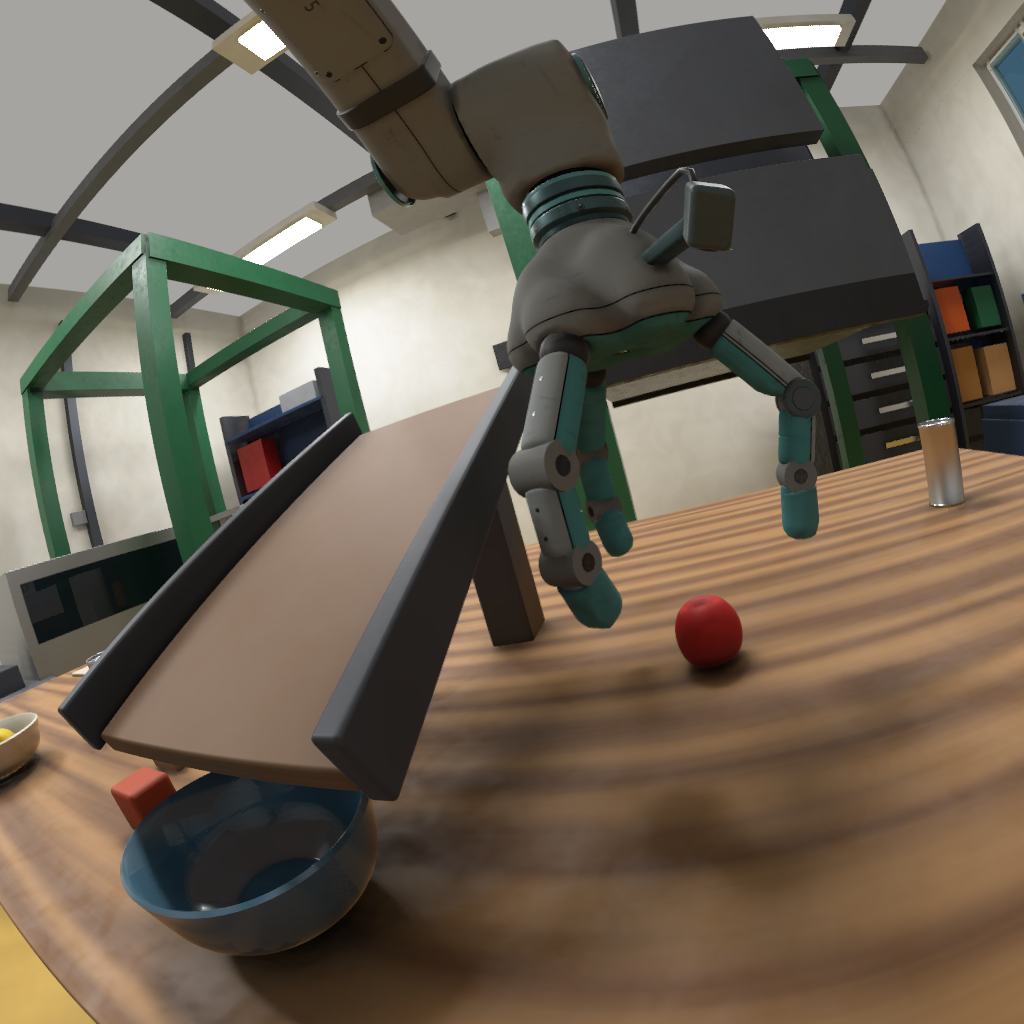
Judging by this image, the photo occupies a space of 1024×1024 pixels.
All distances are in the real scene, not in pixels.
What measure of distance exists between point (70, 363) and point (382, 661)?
5402 mm

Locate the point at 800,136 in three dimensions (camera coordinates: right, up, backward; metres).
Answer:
(1.087, 1.414, -1.312)

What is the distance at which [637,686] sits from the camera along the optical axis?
30.1 cm

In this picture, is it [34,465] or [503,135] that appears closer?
[503,135]

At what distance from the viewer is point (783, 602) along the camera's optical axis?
1.142 feet

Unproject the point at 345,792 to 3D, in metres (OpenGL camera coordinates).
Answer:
(-0.077, -0.129, -0.200)

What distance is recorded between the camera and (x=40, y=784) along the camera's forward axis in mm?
279

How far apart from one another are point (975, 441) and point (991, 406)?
7.335 ft

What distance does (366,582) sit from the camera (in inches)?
8.28

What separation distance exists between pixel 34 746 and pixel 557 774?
0.549 meters

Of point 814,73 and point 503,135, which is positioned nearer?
point 503,135

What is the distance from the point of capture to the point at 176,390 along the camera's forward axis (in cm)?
188.4

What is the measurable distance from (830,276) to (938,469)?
1.463m

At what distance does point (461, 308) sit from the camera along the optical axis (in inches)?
198.12

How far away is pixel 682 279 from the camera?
20.5 centimetres

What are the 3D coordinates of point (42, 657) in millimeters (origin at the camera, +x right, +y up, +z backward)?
(-1790, -555, -1278)

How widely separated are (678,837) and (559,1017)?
8.8 cm

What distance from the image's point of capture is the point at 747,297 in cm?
152.1

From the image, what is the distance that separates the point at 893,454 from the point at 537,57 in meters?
4.155

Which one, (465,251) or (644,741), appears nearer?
(644,741)

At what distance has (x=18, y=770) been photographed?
0.987 feet

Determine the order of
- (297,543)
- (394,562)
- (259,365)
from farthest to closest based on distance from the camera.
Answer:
1. (259,365)
2. (297,543)
3. (394,562)

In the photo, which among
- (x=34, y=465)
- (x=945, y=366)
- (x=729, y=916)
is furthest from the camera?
(x=945, y=366)
